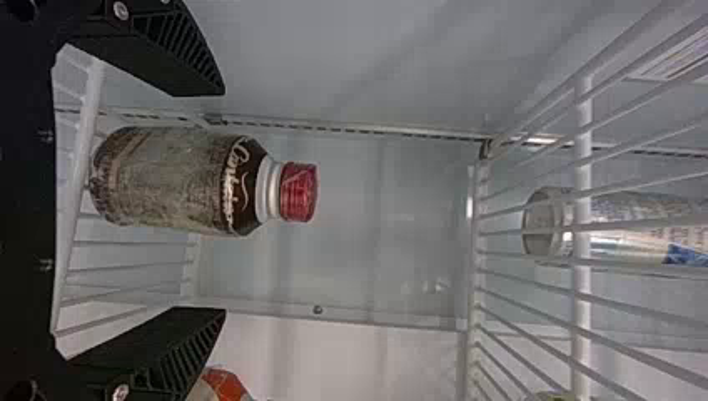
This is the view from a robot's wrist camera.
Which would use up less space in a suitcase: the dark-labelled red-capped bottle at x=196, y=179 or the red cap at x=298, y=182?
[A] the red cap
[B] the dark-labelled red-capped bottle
A
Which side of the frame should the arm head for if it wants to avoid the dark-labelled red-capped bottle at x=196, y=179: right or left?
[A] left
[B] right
B
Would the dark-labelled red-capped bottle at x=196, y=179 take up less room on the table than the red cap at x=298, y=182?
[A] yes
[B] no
B
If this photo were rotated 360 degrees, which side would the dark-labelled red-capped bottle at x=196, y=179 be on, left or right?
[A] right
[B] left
B
